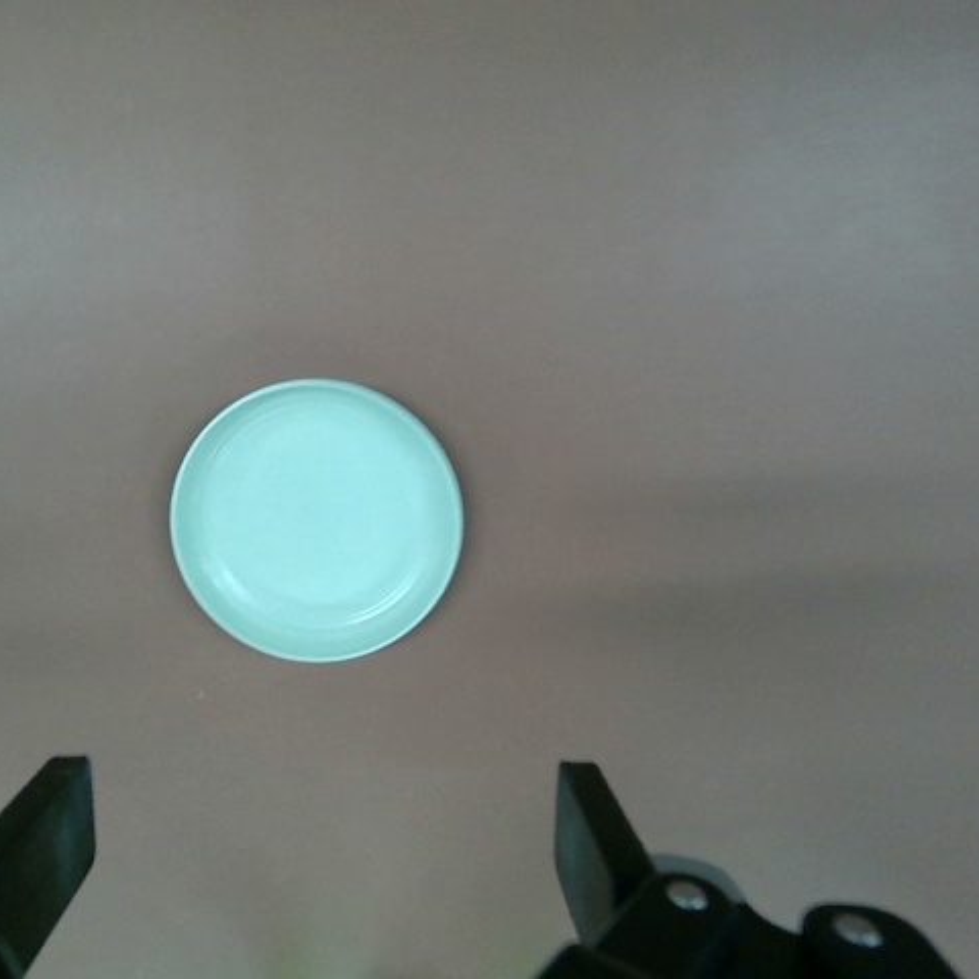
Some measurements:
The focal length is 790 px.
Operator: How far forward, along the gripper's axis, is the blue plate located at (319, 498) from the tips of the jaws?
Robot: 39.6 centimetres
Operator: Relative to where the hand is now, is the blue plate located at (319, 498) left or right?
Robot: left
